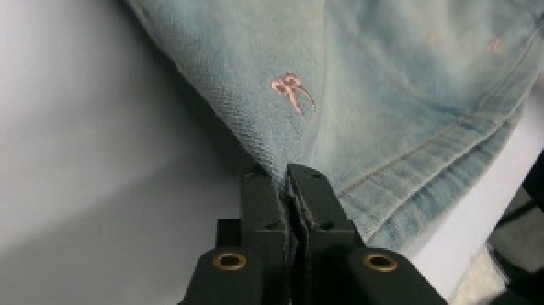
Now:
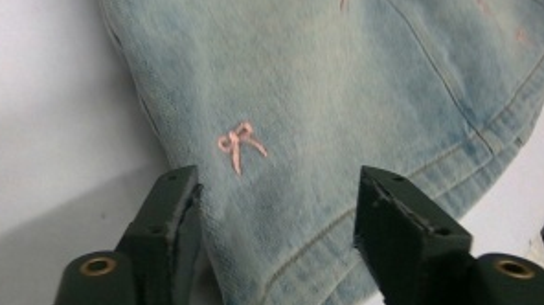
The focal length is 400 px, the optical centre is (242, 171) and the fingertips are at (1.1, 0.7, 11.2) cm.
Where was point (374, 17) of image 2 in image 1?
[342, 46]
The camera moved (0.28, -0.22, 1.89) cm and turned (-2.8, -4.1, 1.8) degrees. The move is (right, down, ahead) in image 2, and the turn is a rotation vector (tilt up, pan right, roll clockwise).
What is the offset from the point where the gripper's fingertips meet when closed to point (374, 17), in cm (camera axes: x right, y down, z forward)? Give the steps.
Match in image 1: (342, 46)
Lens distortion: small
Corrected for the turn = (342, 46) rotated by (2.8, 4.1, -1.8) degrees = (371, 18)
Shift in x = 371 - 374 = -3 px, too small to triangulate
Estimated depth ≈ 23.1 cm
Right of the camera = (x - centre x) · depth / focal length = (374 - 242) · 23.1 / 400 = 7.6 cm
Down from the camera = (y - centre y) · depth / focal length = (17 - 171) · 23.1 / 400 = -8.9 cm
Offset = (right, down, depth) - fingertips = (7.6, -8.9, 23.1) - (1.1, 0.7, 11.2) = (6.5, -9.6, 11.9) cm
Would the fingertips close on that exact spot? no
